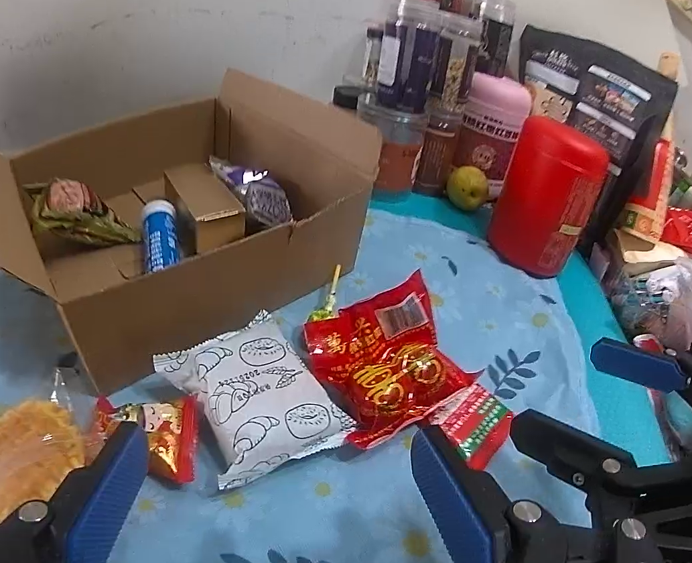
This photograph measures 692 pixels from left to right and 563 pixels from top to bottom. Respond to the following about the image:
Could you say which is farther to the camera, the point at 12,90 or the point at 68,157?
the point at 12,90

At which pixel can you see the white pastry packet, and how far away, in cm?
(264, 399), 20.7 cm

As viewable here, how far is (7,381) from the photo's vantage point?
0.198 metres

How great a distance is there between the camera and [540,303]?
1.174ft

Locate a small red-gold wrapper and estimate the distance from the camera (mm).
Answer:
(171, 440), 191 mm

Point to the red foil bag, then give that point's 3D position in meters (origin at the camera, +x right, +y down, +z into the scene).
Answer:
[378,366], at (0.020, 0.050, 0.244)

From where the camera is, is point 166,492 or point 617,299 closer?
point 166,492

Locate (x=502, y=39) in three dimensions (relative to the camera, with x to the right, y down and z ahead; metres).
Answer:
(0.205, -0.298, 0.421)

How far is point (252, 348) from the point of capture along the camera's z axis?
0.231 metres

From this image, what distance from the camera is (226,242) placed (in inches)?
13.29

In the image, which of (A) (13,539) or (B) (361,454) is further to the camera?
(B) (361,454)

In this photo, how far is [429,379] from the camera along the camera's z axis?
0.240 metres

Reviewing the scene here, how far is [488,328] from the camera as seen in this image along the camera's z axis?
0.333 meters

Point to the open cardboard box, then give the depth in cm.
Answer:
[211,292], 23.6 cm

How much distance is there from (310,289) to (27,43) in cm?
76.9

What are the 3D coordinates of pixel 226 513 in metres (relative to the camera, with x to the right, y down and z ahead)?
(-0.060, 0.122, 0.185)

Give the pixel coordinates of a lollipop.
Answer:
(328, 305)

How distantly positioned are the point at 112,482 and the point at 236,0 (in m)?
0.652

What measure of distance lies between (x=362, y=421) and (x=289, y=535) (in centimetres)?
7.9

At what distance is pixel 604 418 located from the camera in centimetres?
27.5

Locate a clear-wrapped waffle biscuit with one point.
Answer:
(23, 460)

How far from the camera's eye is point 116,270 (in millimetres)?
303

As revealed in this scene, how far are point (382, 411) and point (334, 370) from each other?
0.041 m
